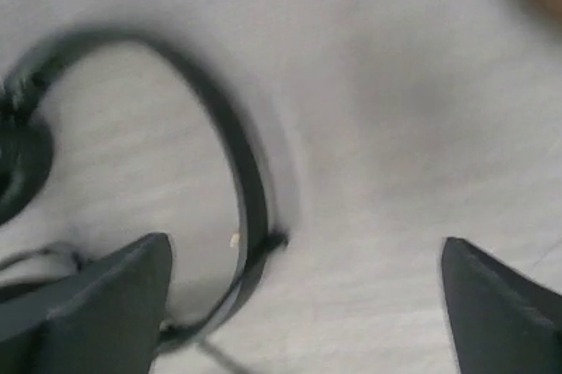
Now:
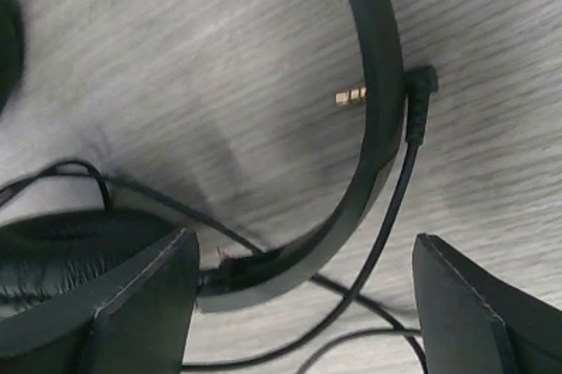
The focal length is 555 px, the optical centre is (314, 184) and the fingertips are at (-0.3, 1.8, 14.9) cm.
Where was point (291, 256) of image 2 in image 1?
[200, 321]
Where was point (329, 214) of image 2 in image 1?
[222, 296]
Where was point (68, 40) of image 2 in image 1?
[82, 172]
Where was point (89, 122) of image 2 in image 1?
[81, 223]
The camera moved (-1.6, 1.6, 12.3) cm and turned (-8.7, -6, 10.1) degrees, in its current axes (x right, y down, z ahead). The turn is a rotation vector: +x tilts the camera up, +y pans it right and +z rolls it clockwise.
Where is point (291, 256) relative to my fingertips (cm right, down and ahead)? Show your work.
Match in image 1: (200, 321)
Lens distortion: too large to triangulate
Depth ≈ 15.1 cm
Right of the camera = (x − centre x) × depth / focal length = (291 − 314) × 15.1 / 555 = -0.6 cm
Down from the camera = (y − centre y) × depth / focal length = (256 − 184) × 15.1 / 555 = 2.0 cm
From the fingertips = (right, down, depth) − fingertips = (-0.6, 2.0, 15.1) − (-0.3, 1.8, 14.9) = (-0.3, 0.2, 0.2) cm
Between the fingers? yes
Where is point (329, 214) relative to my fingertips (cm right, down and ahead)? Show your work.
Match in image 1: (222, 296)
Lens distortion: too large to triangulate
Depth ≈ 17.6 cm
Right of the camera = (x − centre x) × depth / focal length = (329 − 314) × 17.6 / 555 = 0.5 cm
Down from the camera = (y − centre y) × depth / focal length = (214 − 184) × 17.6 / 555 = 1.0 cm
From the fingertips = (right, down, depth) − fingertips = (0.5, 1.0, 17.6) − (-0.3, 1.8, 14.9) = (0.8, -0.8, 2.7) cm
Between the fingers? no
